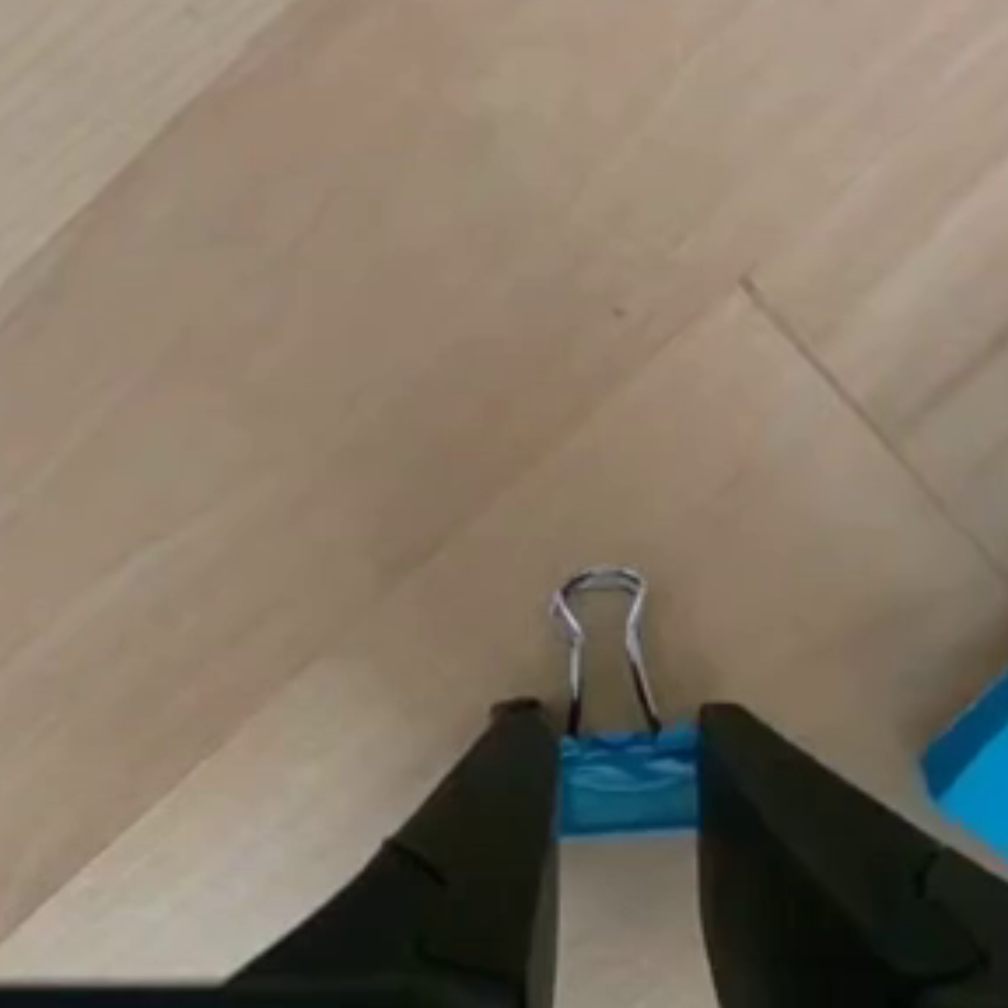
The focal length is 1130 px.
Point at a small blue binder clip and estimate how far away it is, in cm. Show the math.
Position in the image: (628, 771)
Edge pixels: (622, 567), (631, 830)
Span in pixels = √((631 - 622)² + (830 - 567)²) = 263 px
Actual span ≈ 2.5 cm
Distance = focal length · actual span / span in pixels = 1130 · 2.5 / 263 = 10.7 cm
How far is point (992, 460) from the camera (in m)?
0.10
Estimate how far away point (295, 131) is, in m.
0.10
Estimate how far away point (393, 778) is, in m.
0.11
